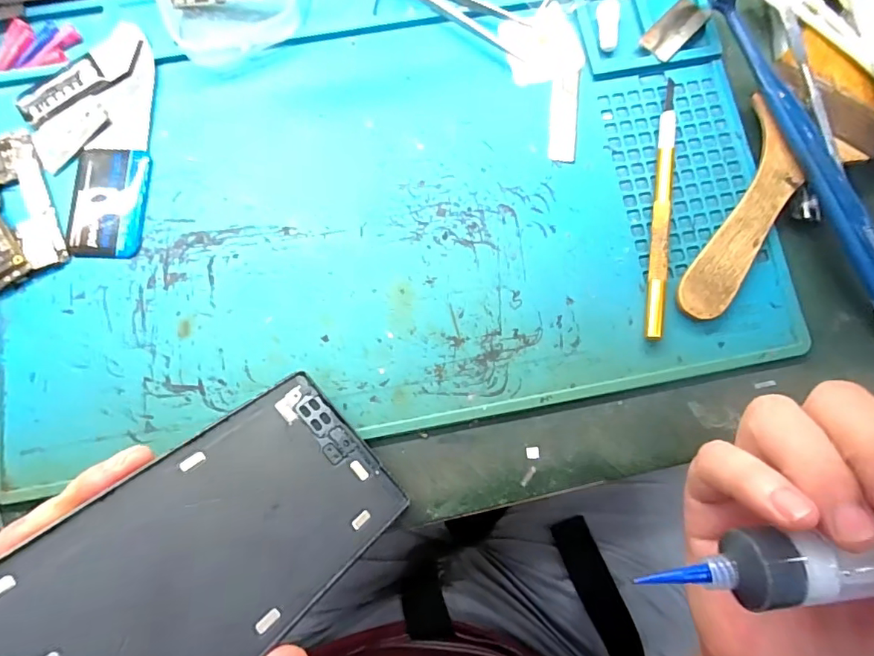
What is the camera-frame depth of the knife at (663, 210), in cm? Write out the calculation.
Opposite edges: (669, 81), (653, 339)
Physical span parallel to the image plane ~ 12.7 cm
Apparent span = sqrt((669 - 653)**2 + (339 - 81)**2) = 258 px
Focal length ~ 500 px
Distance = focal length * physical span / apparent span = 500 * 12.7 / 258 = 24.6 cm
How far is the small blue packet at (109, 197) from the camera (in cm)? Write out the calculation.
Opposite edges: (116, 149), (101, 258)
Physical span parallel to the image plane ~ 5.3 cm
Apparent span = sqrt((116 - 101)**2 + (258 - 149)**2) = 110 px
Distance = focal length * physical span / apparent span = 500 * 5.3 / 110 = 24.1 cm
